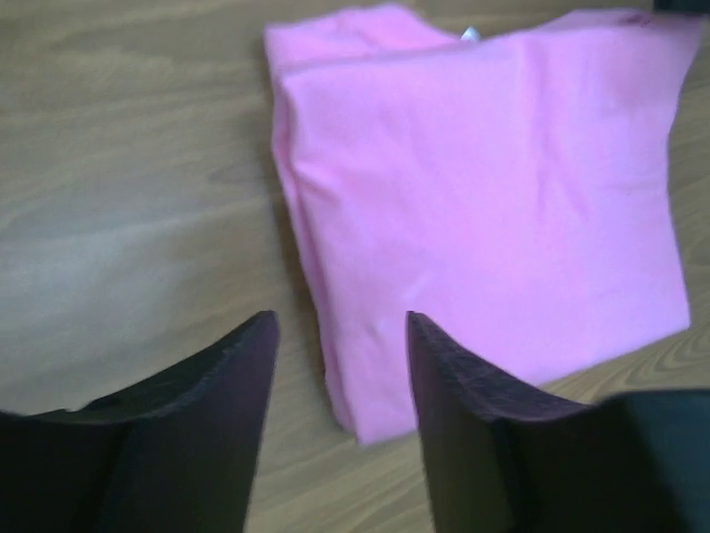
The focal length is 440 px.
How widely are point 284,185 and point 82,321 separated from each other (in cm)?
11.5

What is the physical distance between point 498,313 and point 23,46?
0.864 feet

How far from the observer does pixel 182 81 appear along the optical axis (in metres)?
0.213

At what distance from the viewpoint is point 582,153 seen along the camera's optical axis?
10.18 inches

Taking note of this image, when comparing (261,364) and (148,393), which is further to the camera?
(261,364)

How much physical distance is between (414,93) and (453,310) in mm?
112

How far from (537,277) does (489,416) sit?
0.208m

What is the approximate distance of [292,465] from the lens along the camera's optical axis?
0.783ft

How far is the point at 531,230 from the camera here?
0.813 feet

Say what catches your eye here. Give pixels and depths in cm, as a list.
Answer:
- pink t-shirt (499, 200): 24.1 cm

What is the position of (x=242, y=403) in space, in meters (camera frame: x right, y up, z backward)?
(-0.030, -0.033, -0.110)

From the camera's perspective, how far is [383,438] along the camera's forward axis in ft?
0.725

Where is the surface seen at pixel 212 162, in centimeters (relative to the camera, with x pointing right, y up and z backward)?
(-7.4, 5.6, -21.9)

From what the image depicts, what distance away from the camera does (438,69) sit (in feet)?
0.728

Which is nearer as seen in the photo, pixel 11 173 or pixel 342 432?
pixel 11 173

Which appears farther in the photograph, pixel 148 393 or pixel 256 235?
pixel 256 235

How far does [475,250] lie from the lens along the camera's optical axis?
0.770ft

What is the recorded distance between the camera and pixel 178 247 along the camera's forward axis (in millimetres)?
216
